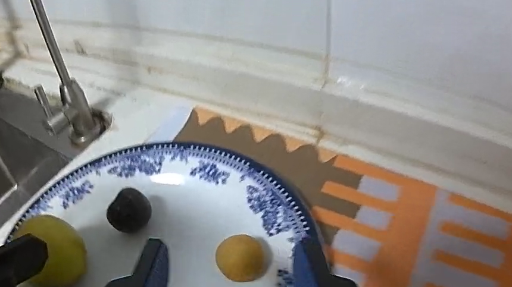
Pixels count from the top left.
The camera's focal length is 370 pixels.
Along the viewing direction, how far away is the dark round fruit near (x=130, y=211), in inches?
It's 9in away.

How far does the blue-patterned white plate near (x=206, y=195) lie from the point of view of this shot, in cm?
Roughly 25cm.

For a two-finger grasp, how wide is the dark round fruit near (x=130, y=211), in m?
Approximately 0.03m.

